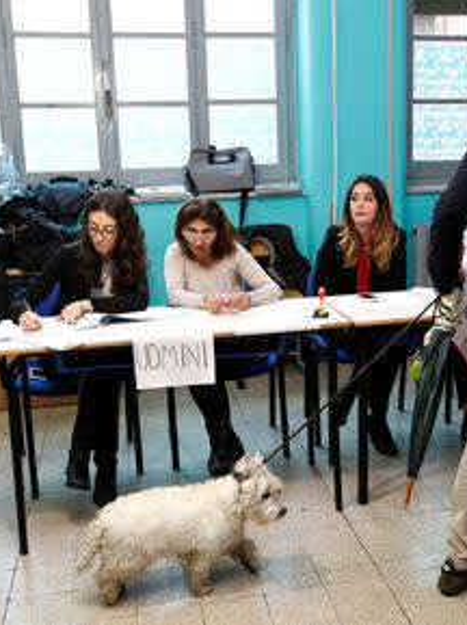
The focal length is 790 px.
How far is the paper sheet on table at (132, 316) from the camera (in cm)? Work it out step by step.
Endpoints: (98, 321), (183, 312)
True span ≈ 31.5 cm
Span in pixels = sqrt((183 - 98)^2 + (321 - 312)^2) = 85 px
Depth = focal length * true span / span in pixels = 790 * 31.5 / 85 = 292.8 cm
